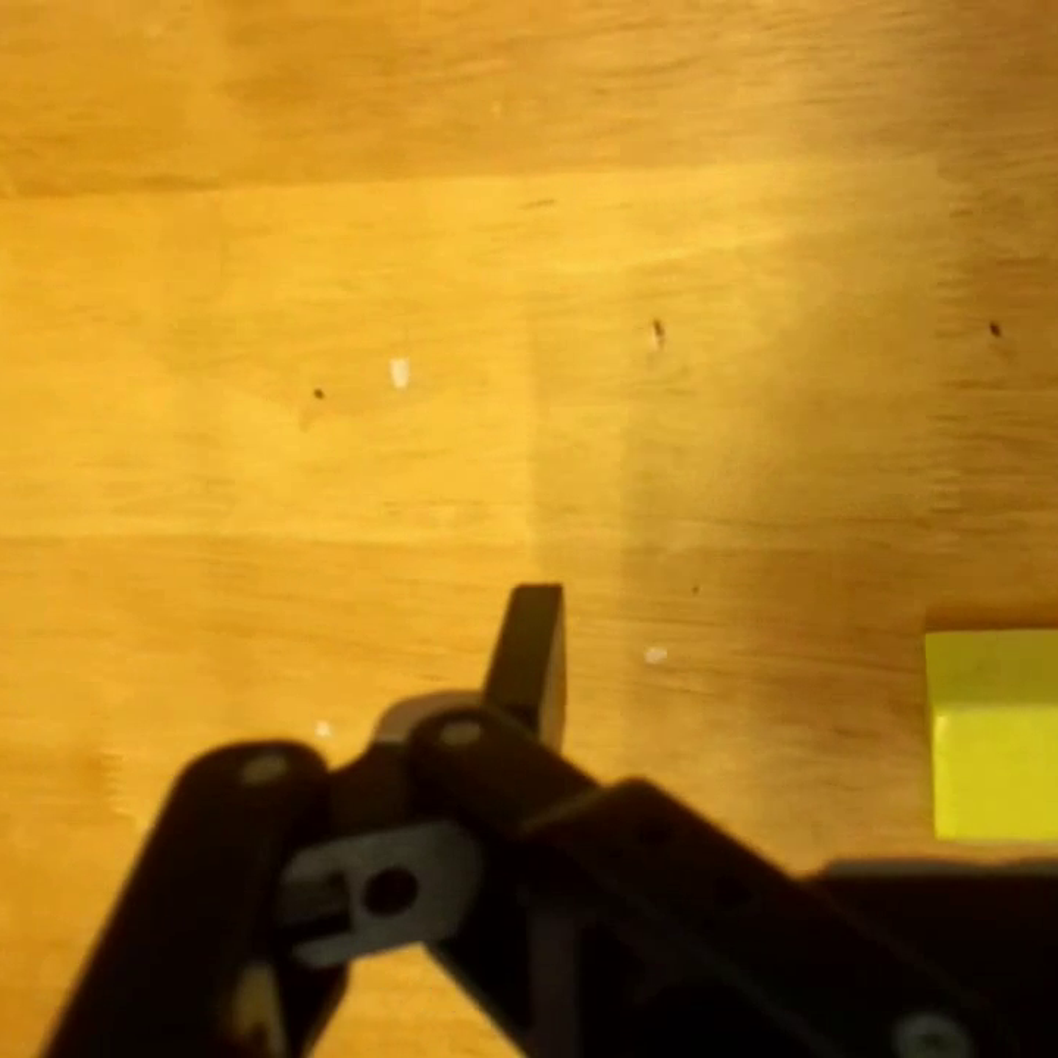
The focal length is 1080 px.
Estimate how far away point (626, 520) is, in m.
0.230
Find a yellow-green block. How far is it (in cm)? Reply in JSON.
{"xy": [1023, 700], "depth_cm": 19.6}
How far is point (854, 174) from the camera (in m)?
0.205
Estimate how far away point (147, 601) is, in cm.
25.5
